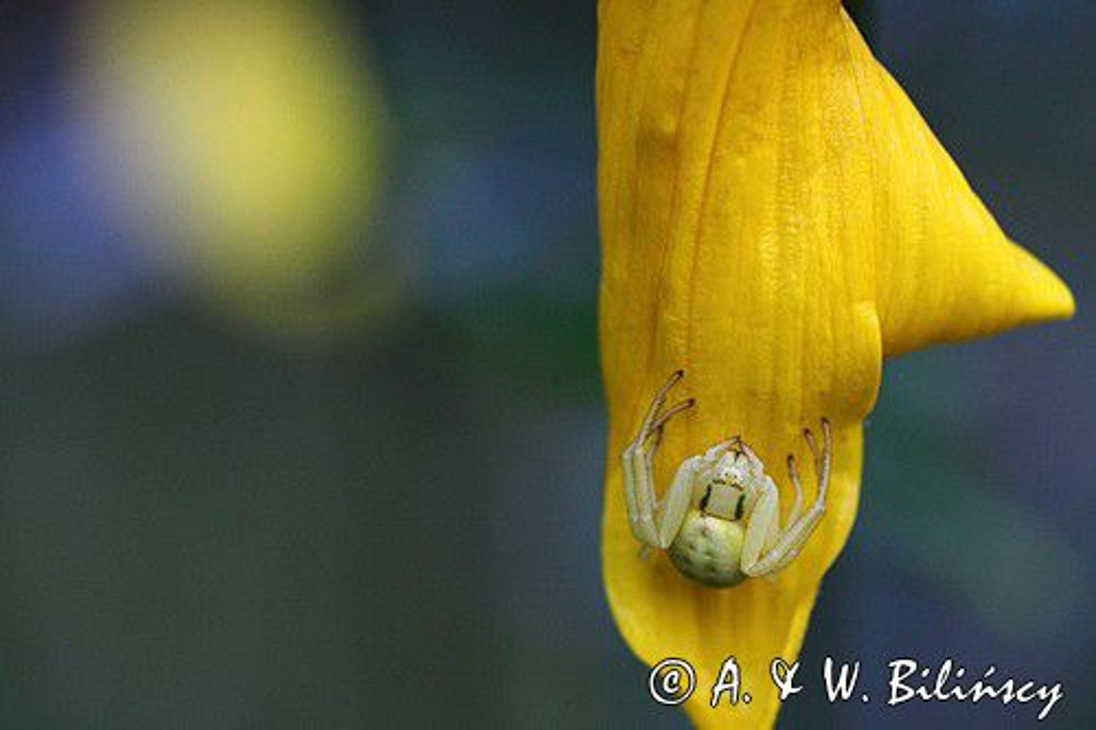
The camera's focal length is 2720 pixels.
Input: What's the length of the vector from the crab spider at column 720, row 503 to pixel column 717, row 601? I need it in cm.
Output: about 1.1 centimetres
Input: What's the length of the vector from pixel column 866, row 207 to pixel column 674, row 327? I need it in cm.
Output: about 1.6 centimetres
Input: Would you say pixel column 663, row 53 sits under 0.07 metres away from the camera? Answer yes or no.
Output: no
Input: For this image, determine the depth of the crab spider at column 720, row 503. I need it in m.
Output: about 0.190 metres
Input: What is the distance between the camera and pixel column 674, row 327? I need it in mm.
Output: about 186 millimetres
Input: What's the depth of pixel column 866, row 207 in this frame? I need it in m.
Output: about 0.182 metres
